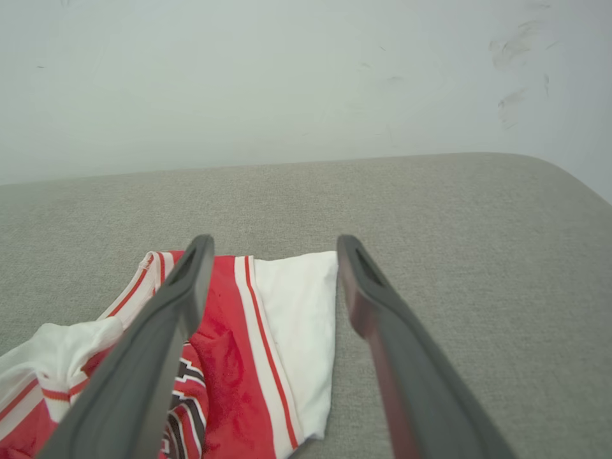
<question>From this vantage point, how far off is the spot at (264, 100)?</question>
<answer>56.0 cm</answer>
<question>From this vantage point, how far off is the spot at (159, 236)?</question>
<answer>33.0 cm</answer>
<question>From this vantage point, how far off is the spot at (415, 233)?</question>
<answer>32.0 cm</answer>
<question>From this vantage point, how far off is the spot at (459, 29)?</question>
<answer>49.7 cm</answer>
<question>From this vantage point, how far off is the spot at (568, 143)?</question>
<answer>60.8 cm</answer>
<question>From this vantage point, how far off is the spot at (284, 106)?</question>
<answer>56.8 cm</answer>
